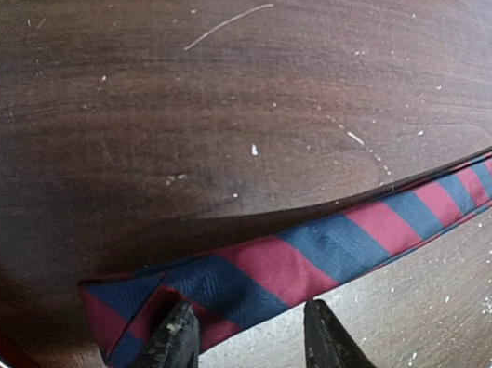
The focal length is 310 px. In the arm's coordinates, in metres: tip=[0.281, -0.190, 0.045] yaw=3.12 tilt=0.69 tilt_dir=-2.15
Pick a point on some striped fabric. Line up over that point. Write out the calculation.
Striped fabric: at (237, 286)
Spot straight below the gripper: (224, 291)
Offset right in the picture ≈ 0.006 m
Offset up in the picture ≈ 0.001 m
Picture right, in the arm's axes = (cos(yaw), sin(yaw)) = (cos(3.12), sin(3.12)) = (-1.000, 0.022)
Picture up, in the arm's axes = (-sin(yaw), cos(yaw)) = (-0.022, -1.000)
Move = offset right × picture right + offset up × picture up = 0.006 × (-1.000, 0.022) + 0.001 × (-0.022, -1.000) = (-0.006, -0.001) m
Target = tip + move = (0.281, -0.190) + (-0.006, -0.001) = (0.275, -0.191) m
Distance to move = √((-0.006)² + (-0.001)²) = 0.006 m
Lined up before moving (within 0.02 m)? 0.006 < 0.02, so yes
